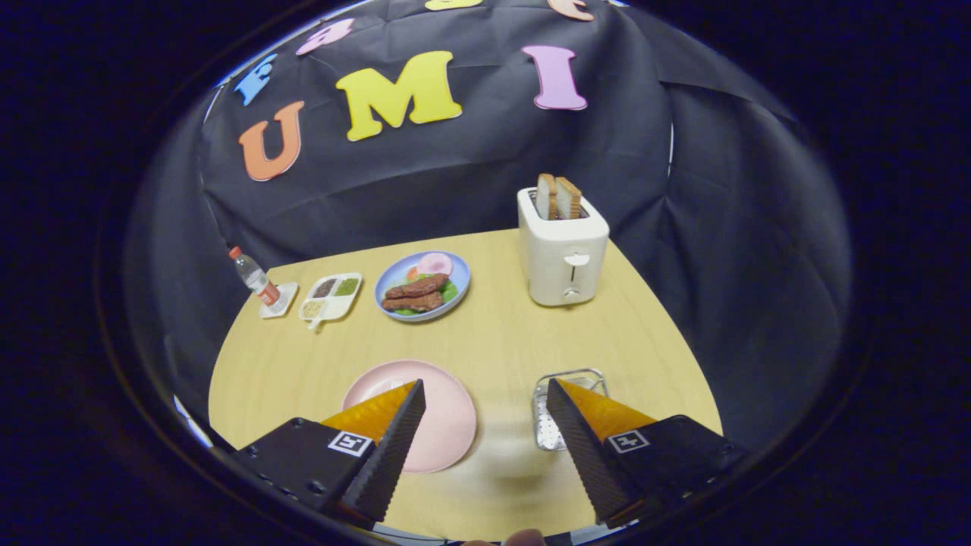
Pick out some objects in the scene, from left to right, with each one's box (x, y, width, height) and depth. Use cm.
white divided sauce dish: [300, 272, 63, 49]; 44.2 cm
pink plate: [342, 359, 134, 114]; 25.7 cm
blue plate: [374, 251, 96, 71]; 50.2 cm
grilled meat: [382, 291, 62, 21]; 41.5 cm
grilled meat: [385, 273, 63, 27]; 43.9 cm
white toaster: [517, 187, 92, 119]; 34.6 cm
bread slice: [536, 173, 22, 47]; 38.9 cm
bread slice: [555, 177, 27, 42]; 38.0 cm

